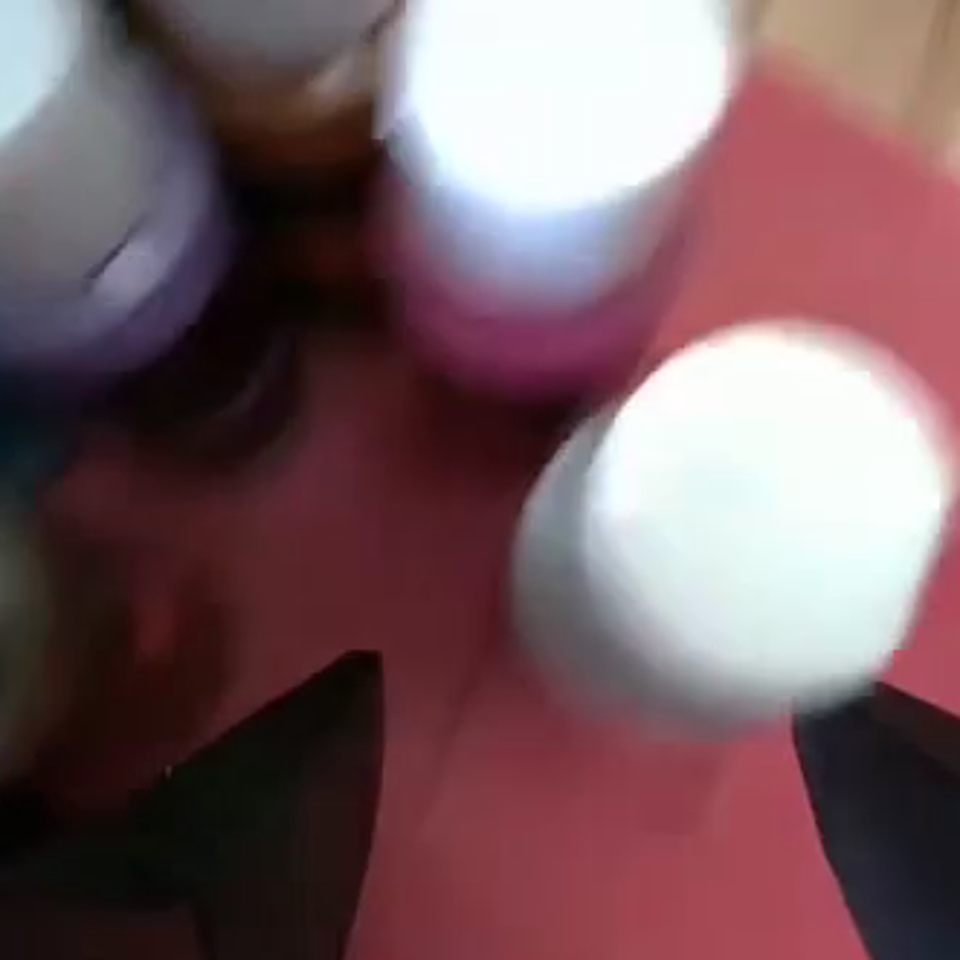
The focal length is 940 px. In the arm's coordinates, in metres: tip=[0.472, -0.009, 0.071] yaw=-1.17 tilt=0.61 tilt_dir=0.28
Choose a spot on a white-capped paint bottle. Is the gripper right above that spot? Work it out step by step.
White-capped paint bottle: at (741, 503)
Spot straight below the gripper: (594, 694)
Offset right in the image ≈ 0.002 m
Offset up in the image ≈ 0.009 m
Image right, in the arm's axes = (cos(yaw), sin(yaw)) = (cos(-1.17), sin(-1.17)) = (0.390, -0.921)
Image up, in the arm's axes = (-sin(yaw), cos(yaw)) = (0.921, 0.390)
Move = offset right * image right + offset up * image up = 0.002 * (0.390, -0.921) + 0.009 * (0.921, 0.390) = (0.009, 0.002) m
Target = tip + move = (0.472, -0.009) + (0.009, 0.002) = (0.481, -0.007) m
Length of the move = sqrt(0.009^2 + 0.002^2) = 0.009 m
Lined up (within 0.02 m)? 0.009 < 0.02, so yes
